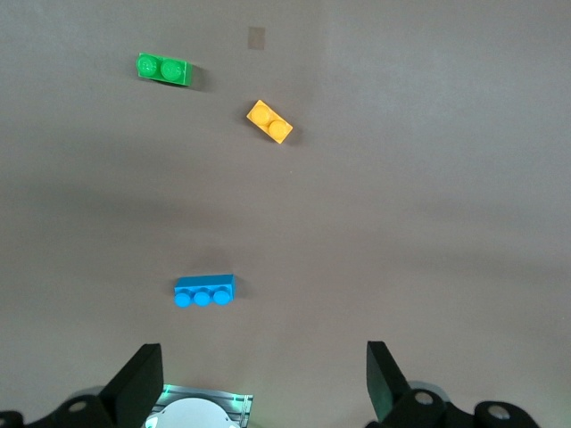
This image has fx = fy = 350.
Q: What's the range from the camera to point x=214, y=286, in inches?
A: approx. 22.8 in
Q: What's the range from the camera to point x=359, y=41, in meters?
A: approx. 0.503 m
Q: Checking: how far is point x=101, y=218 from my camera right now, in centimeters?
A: approx. 57.0 cm
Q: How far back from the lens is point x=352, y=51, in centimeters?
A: approx. 50.7 cm
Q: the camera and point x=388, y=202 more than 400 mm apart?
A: yes
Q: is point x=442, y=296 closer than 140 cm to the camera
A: yes
